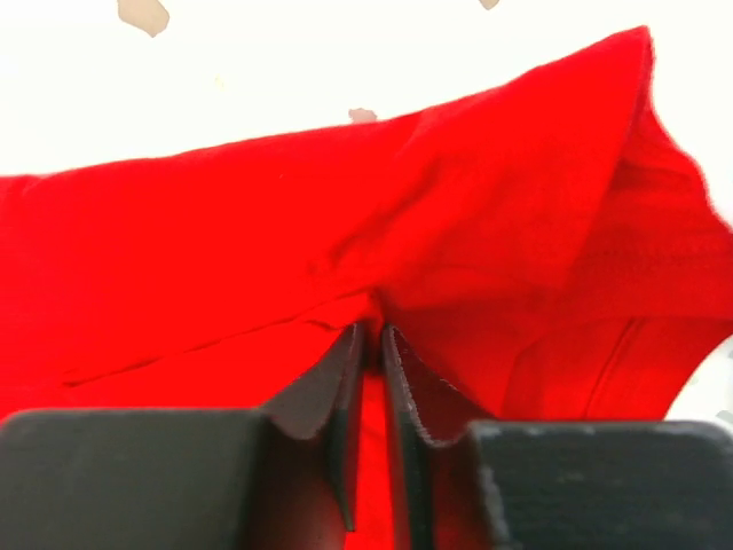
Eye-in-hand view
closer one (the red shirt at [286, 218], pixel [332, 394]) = pixel [332, 394]
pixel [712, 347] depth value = 14.2 centimetres
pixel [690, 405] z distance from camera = 15.5 centimetres
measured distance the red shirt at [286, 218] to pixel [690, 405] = 15.3 centimetres
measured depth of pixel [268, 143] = 14.5 centimetres
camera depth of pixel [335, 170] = 14.0 centimetres
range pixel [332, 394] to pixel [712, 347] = 12.8 centimetres
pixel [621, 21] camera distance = 12.3 centimetres
